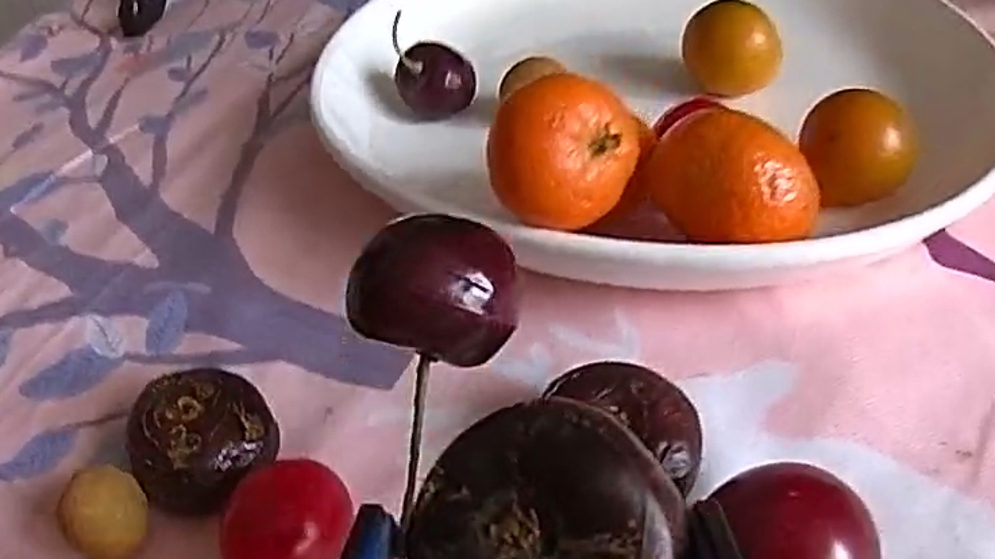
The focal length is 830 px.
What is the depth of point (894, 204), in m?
0.237
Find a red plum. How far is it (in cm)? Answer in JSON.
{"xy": [806, 540], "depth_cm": 14.0}
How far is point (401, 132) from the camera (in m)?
0.291
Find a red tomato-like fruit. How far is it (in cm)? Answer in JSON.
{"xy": [289, 524], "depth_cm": 16.5}
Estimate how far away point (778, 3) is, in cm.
34.7
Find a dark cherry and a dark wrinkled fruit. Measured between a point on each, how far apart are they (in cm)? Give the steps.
Dark cherry: at (434, 290), depth ≈ 13.7 cm
Dark wrinkled fruit: at (551, 546), depth ≈ 10.8 cm
Gap across the image ≈ 4.0 cm
Depth gap = 13.7 − 10.8 = 2.9 cm
Straight-line distance = √(gap across the image² + depth gap²) = √(4.0² + 2.9²) = 4.9 cm
